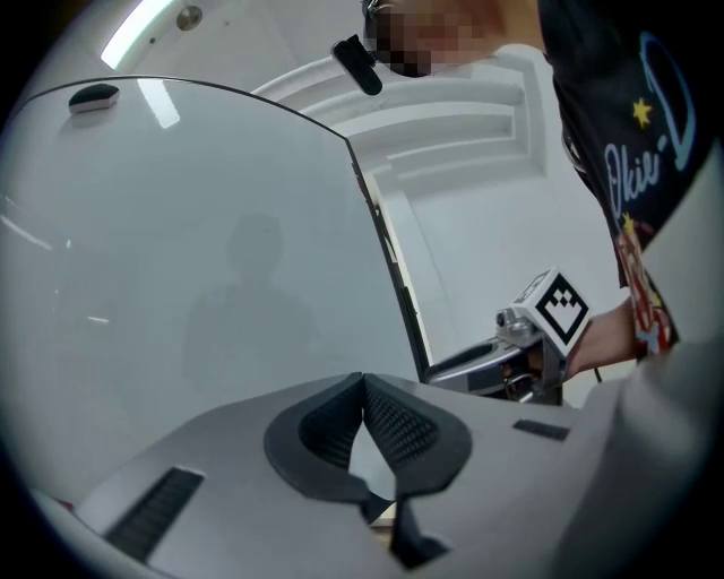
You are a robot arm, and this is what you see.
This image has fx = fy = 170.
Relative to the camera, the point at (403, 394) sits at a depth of 7.8 cm.
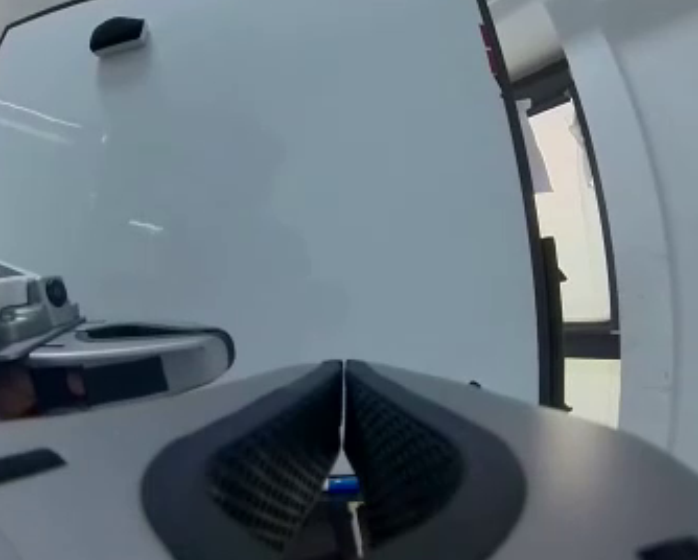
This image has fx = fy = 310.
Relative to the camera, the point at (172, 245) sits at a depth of 41.9 cm.
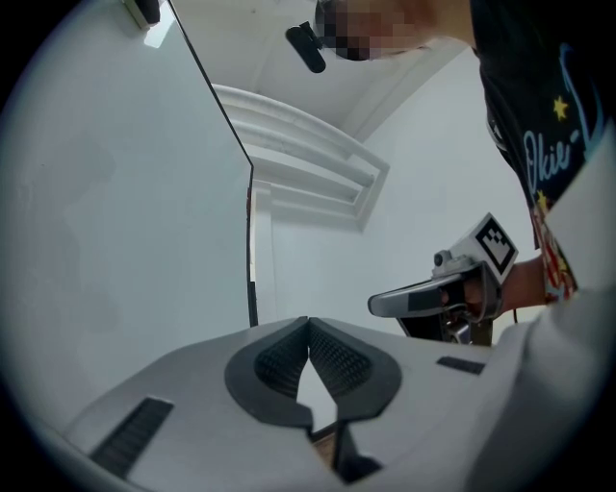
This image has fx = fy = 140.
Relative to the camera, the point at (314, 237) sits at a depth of 109.5 cm.
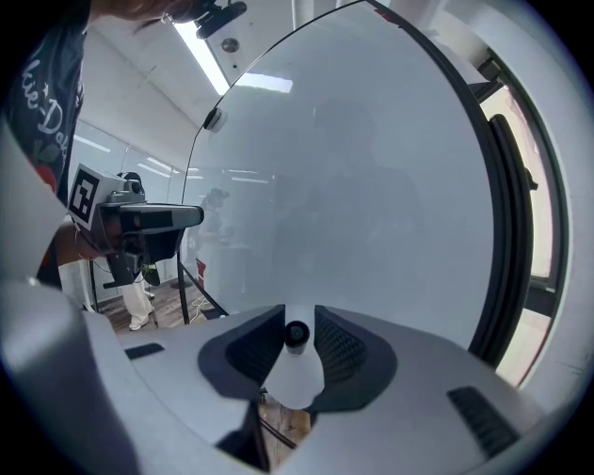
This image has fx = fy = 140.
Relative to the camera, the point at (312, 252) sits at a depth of 16.9 cm.
